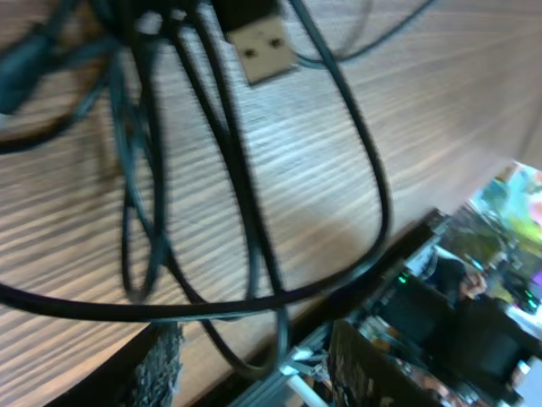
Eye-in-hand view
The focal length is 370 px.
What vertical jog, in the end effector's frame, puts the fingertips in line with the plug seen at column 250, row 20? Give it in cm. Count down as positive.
-7.3
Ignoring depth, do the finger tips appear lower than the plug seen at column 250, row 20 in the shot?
yes
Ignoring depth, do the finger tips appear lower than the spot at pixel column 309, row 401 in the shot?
no
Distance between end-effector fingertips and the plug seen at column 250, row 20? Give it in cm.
7.6
